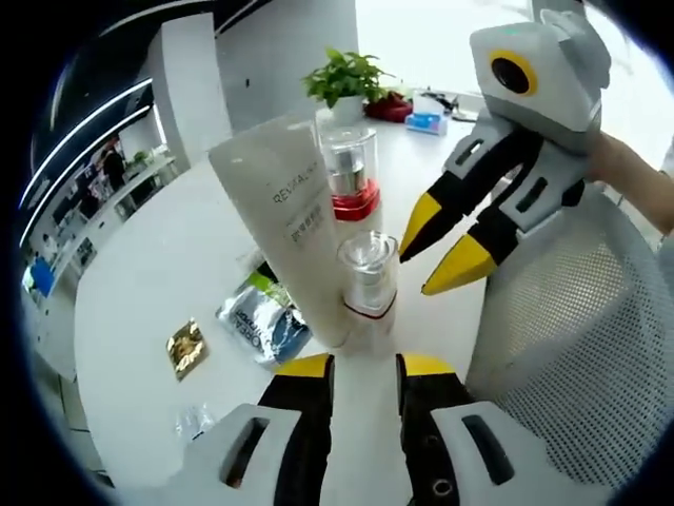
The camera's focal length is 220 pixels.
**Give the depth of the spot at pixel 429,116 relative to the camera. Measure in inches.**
24.5

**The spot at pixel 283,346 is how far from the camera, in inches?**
7.8

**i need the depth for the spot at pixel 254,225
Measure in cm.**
7.3

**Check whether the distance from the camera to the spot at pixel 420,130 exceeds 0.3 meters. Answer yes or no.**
yes

